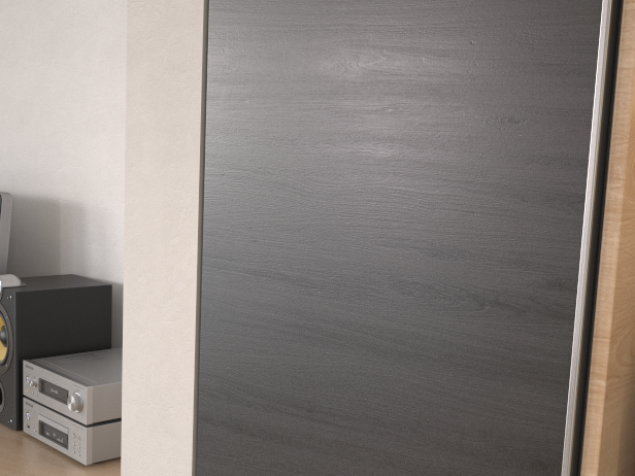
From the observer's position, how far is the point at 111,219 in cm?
232

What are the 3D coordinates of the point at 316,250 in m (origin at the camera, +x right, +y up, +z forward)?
(0.00, -0.02, 1.29)

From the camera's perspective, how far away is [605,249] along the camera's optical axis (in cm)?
107

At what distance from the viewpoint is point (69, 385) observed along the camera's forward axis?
1936 mm

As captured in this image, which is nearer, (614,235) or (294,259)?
(614,235)

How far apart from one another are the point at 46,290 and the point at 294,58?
110 cm

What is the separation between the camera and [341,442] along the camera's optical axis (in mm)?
1287

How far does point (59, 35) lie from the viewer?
2.37 metres

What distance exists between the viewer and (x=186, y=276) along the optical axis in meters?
1.42

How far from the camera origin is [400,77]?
1.21 metres

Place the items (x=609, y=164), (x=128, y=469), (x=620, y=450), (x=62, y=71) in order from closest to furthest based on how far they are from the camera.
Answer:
1. (x=609, y=164)
2. (x=620, y=450)
3. (x=128, y=469)
4. (x=62, y=71)

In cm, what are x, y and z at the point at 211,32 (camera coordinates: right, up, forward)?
(-15, 30, 136)

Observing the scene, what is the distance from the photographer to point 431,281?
120cm

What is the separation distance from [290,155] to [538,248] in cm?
39

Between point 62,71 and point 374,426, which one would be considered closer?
point 374,426

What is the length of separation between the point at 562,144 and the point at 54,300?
1.42 m

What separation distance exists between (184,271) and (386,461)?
1.41ft

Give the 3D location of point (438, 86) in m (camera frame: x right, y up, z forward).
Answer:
(0.16, 0.19, 1.18)

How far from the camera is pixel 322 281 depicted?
50.8 inches

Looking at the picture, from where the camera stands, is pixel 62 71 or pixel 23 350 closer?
pixel 23 350

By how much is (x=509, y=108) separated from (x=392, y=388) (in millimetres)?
406

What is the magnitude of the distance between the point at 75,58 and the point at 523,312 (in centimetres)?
158

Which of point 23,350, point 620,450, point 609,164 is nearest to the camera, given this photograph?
point 609,164
